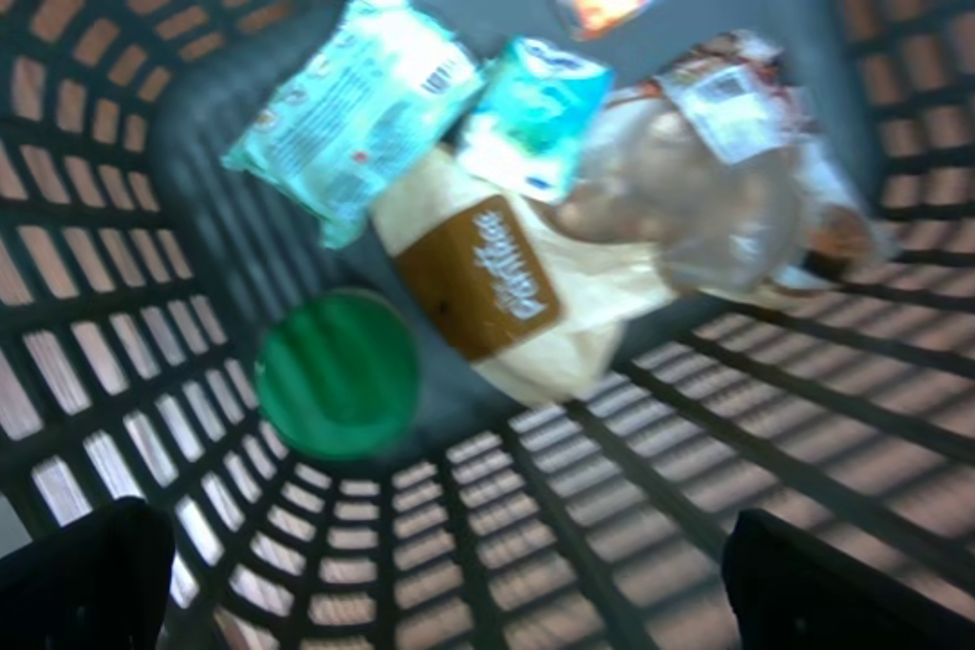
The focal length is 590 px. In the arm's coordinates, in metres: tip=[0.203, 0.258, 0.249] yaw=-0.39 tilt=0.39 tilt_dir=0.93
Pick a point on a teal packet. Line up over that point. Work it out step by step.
Teal packet: pixel (358, 116)
Where the gripper would land: (404, 380)
Offset right in the picture ≈ -0.021 m
Offset up in the picture ≈ 0.119 m
Picture right, in the arm's axes = (cos(yaw), sin(yaw)) = (cos(-0.39), sin(-0.39)) = (0.925, -0.380)
Picture up, in the arm's axes = (-sin(yaw), cos(yaw)) = (0.380, 0.925)
Move = offset right × picture right + offset up × picture up = -0.021 × (0.925, -0.380) + 0.119 × (0.380, 0.925) = (0.026, 0.118) m
Goal = tip + move = (0.203, 0.258) + (0.026, 0.118) = (0.229, 0.376) m
Distance to move = √(0.026² + 0.118²) = 0.121 m
Lined up before moving (within 0.02 m)? 0.121 ≥ 0.02, so no
